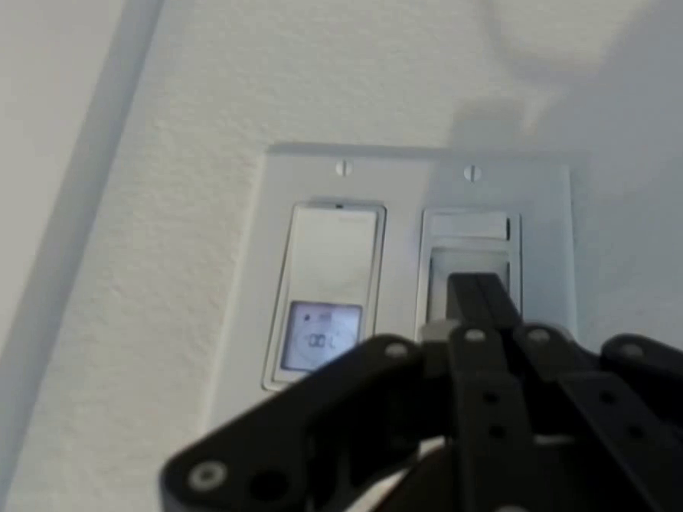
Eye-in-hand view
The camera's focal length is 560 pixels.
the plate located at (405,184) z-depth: 20.0 centimeters
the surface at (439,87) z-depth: 22.2 centimeters
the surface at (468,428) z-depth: 8.8 centimeters
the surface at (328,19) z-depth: 24.3 centimeters
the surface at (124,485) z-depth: 17.5 centimeters
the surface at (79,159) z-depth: 22.3 centimeters
